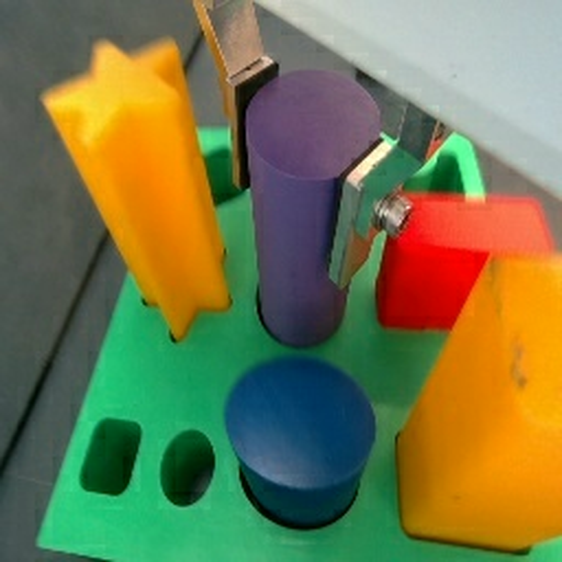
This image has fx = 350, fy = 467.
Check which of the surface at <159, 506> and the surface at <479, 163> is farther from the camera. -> Of the two, the surface at <159, 506> and the surface at <479, 163>, the farther is the surface at <479, 163>.
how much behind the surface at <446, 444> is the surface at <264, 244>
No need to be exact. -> Measured from the camera, the surface at <264, 244> sits behind the surface at <446, 444> by 2 inches.
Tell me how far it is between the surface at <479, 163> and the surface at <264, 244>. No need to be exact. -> A straight line from the surface at <479, 163> to the surface at <264, 244> would be 10 inches long.
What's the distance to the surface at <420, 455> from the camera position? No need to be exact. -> In this image, the depth of the surface at <420, 455> is roughly 5 inches.
